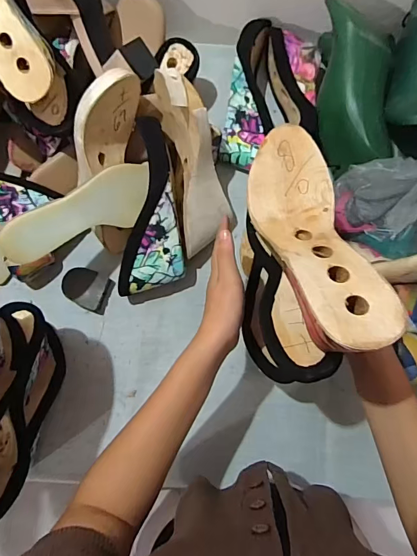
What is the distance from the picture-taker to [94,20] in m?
0.516

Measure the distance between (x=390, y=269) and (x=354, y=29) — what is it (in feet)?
0.988

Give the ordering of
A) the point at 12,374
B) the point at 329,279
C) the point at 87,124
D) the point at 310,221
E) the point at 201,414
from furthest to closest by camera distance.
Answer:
the point at 201,414, the point at 87,124, the point at 12,374, the point at 310,221, the point at 329,279

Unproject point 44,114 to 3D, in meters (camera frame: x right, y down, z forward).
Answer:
(-0.207, -0.207, 0.499)

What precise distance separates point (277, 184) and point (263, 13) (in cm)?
38.0

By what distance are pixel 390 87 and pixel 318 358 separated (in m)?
0.424

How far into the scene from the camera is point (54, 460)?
53.5cm

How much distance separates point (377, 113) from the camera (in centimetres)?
52.0

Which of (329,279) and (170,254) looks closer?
(329,279)

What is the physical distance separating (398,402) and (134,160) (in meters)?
0.440

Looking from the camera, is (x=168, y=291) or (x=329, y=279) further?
(x=168, y=291)

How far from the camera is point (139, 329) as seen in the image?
0.569m

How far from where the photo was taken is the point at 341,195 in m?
0.524

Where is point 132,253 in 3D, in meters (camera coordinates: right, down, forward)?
(-0.100, -0.032, 0.517)

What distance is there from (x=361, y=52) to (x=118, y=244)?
1.322 feet

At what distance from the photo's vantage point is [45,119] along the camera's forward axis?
1.626 ft

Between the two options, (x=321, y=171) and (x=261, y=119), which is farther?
(x=261, y=119)

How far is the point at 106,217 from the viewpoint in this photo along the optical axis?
506 mm

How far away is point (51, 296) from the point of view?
591 mm

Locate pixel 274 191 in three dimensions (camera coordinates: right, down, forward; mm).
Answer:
(62, -82, 371)

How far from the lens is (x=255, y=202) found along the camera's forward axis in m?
0.364

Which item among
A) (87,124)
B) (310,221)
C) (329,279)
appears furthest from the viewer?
(87,124)

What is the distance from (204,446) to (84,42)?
1.826 feet
